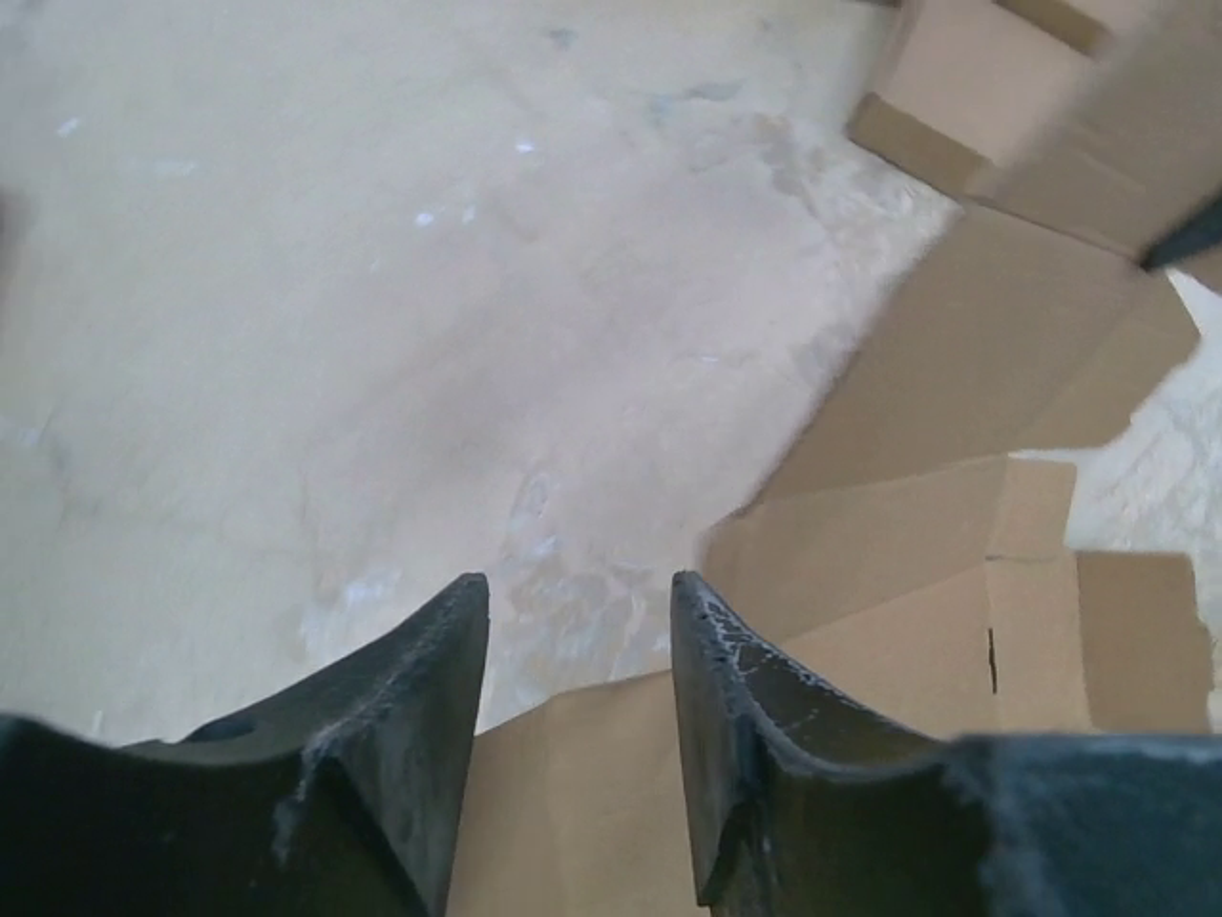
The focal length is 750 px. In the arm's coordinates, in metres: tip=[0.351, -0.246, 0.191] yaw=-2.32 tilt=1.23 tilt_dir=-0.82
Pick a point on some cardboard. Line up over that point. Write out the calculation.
Cardboard: at (969, 77)
Spot straight below the gripper: (509, 681)
Error right in the picture ≈ 0.250 m
Error up in the picture ≈ 0.350 m
Picture right, in the arm's axes = (cos(yaw), sin(yaw)) = (cos(-2.32), sin(-2.32)) = (-0.681, -0.732)
Picture up, in the arm's axes = (-sin(yaw), cos(yaw)) = (0.732, -0.681)
Move = error right × picture right + error up × picture up = 0.250 × (-0.681, -0.732) + 0.350 × (0.732, -0.681) = (0.086, -0.421) m
New position = tip + move = (0.351, -0.246) + (0.086, -0.421) = (0.437, -0.667) m
Length of the move = √(0.086² + (-0.421)²) = 0.430 m
Lined up already (within 0.02 m)? 0.430 ≥ 0.02, so no
